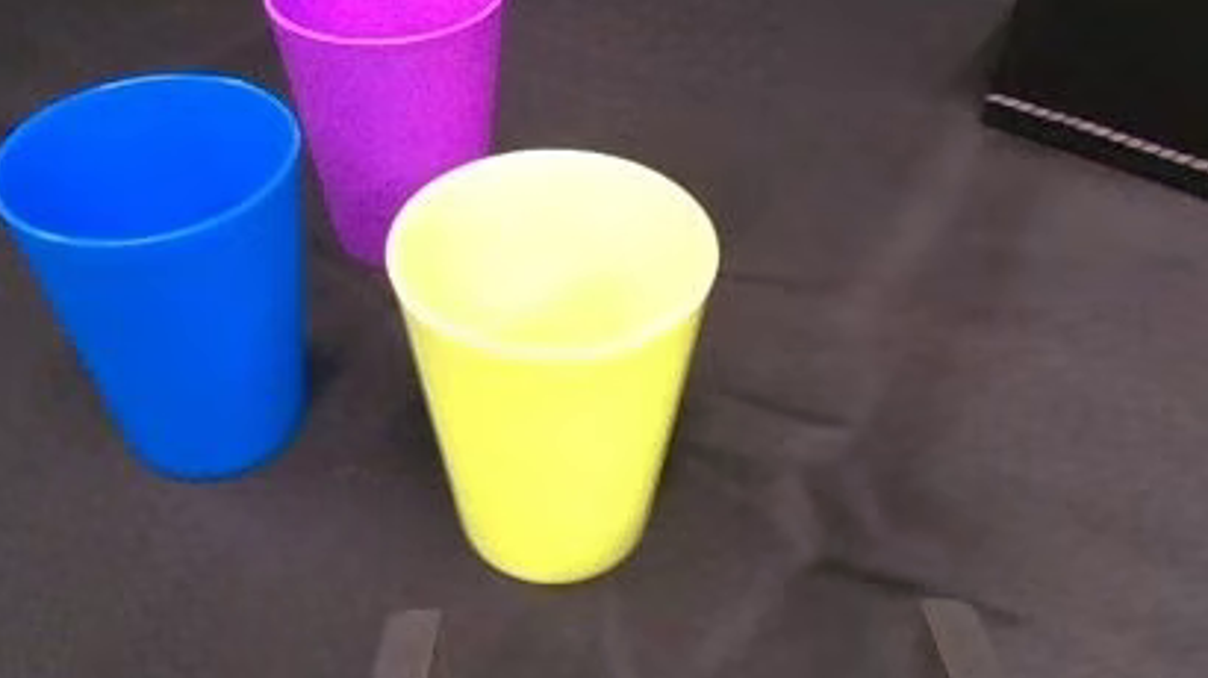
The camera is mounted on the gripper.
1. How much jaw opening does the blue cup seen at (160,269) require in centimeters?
about 5.5 centimeters
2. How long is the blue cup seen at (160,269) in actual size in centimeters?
about 9.4 centimeters
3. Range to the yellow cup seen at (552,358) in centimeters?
about 20.2 centimeters
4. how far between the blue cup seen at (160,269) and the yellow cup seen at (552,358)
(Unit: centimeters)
about 8.4 centimeters
